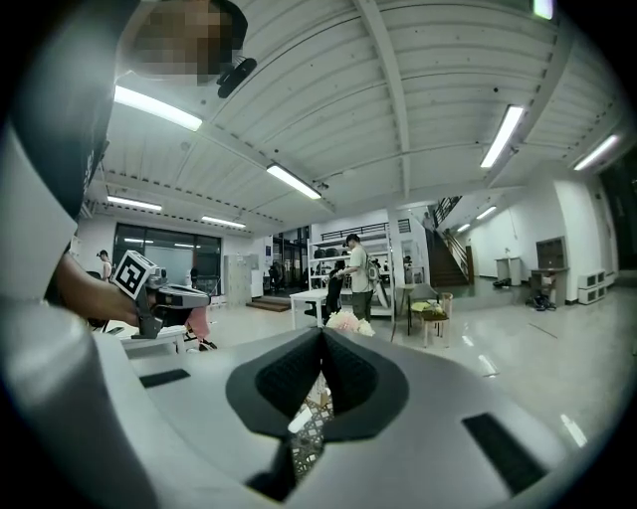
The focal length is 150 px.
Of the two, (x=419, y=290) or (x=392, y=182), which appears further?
(x=392, y=182)

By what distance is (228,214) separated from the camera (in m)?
3.70

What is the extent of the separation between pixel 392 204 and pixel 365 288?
2.36 metres

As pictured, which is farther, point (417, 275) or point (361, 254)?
point (417, 275)

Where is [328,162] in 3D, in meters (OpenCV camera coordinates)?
(0.117, -1.550, 2.253)

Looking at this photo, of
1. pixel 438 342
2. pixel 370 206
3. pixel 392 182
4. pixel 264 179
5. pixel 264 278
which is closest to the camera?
pixel 438 342

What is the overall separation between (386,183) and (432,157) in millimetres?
1084

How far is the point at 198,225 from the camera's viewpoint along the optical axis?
13.449ft

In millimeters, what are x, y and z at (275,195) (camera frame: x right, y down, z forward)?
(-1056, -1379, 3190)

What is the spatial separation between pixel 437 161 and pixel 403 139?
1171 millimetres

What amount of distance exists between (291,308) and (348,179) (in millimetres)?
3832

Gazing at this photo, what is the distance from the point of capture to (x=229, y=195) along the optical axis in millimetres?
2896

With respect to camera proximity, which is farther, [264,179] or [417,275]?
[417,275]

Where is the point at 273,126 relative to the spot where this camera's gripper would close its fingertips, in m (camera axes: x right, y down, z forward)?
(-0.589, -1.642, 1.356)

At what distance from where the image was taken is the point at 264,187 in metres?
2.82

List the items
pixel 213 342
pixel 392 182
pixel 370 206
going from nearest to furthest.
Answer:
pixel 213 342 < pixel 392 182 < pixel 370 206

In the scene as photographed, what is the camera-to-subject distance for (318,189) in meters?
3.11

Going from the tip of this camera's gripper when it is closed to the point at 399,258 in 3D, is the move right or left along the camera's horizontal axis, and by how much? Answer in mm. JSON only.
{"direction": "right", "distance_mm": 1749}

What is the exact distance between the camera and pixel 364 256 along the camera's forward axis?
6.973 ft

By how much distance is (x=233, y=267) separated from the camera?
482.1cm

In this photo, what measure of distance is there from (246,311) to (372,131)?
512.0 cm

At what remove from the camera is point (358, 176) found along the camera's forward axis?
8.791ft

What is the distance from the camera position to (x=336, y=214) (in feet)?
13.62

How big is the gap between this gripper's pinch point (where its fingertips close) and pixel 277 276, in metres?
5.32

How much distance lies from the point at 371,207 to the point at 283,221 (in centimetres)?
285.4

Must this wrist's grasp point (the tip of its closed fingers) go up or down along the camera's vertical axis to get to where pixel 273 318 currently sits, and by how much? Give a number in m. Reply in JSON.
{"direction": "down", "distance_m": 1.498}

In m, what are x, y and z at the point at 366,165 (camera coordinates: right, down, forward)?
(0.689, -1.396, 2.061)
